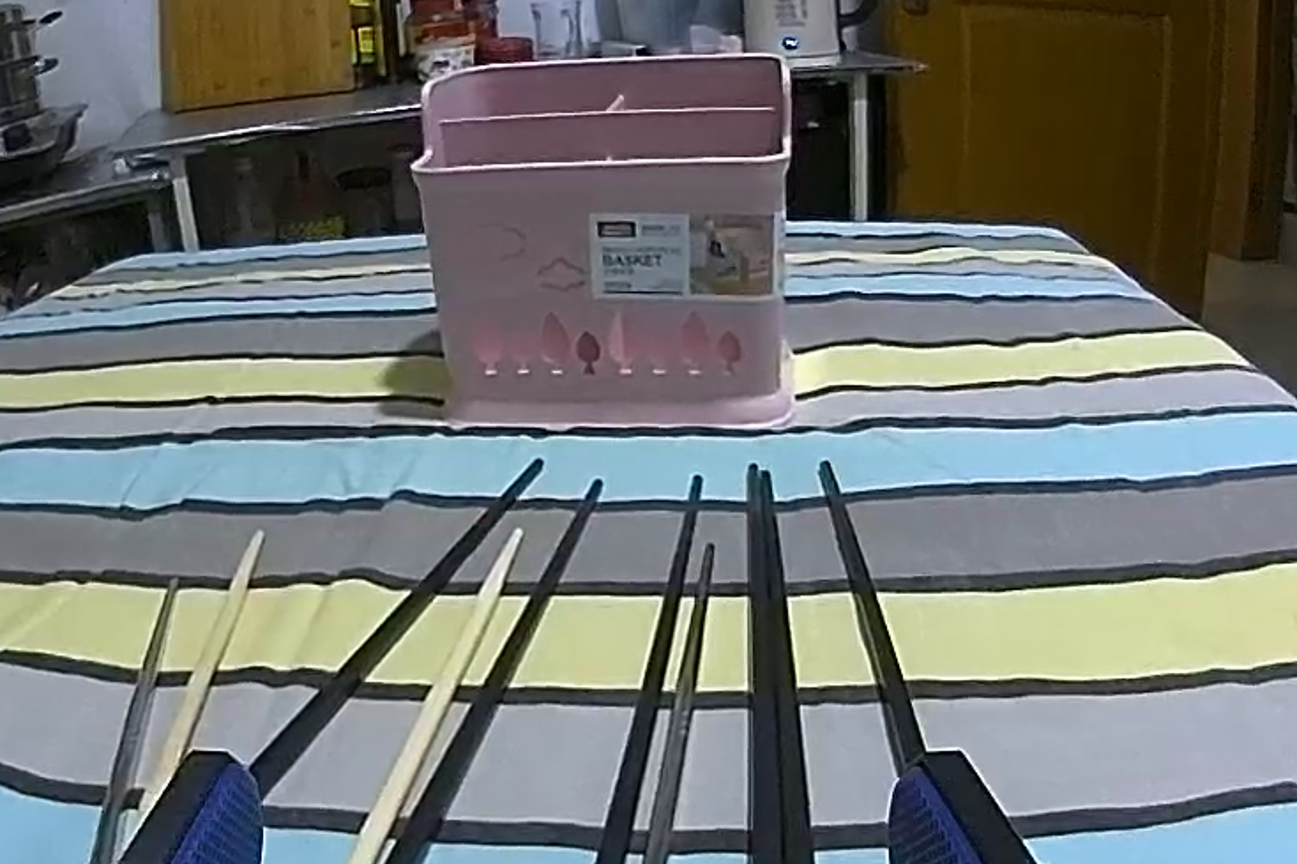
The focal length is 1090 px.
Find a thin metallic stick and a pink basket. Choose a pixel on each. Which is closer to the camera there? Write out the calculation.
Thin metallic stick: pixel (677, 730), depth ≈ 27.1 cm
Pink basket: pixel (598, 204), depth ≈ 40.1 cm
Depths: 27.1 < 40.1
Closer: thin metallic stick
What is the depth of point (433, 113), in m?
0.434
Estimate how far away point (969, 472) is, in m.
0.369
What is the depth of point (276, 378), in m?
0.513
